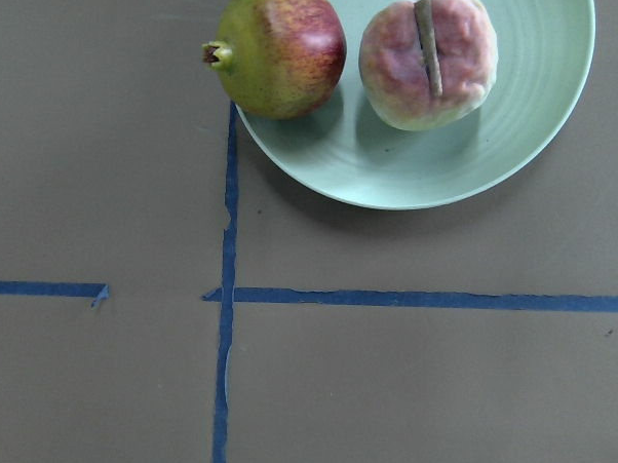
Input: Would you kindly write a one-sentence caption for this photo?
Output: A pomegranate and a round pinkish fruit-like item sit in a pale green dish on a taped tabletop.
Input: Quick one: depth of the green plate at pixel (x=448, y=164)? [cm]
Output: 30.4 cm
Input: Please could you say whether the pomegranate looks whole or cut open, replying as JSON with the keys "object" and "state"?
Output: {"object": "pomegranate", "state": "whole"}
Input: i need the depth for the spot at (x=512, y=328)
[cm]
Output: 29.8 cm
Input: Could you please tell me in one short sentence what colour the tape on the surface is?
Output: The tape on the surface is blue.
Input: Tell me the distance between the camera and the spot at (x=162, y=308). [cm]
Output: 33.9 cm
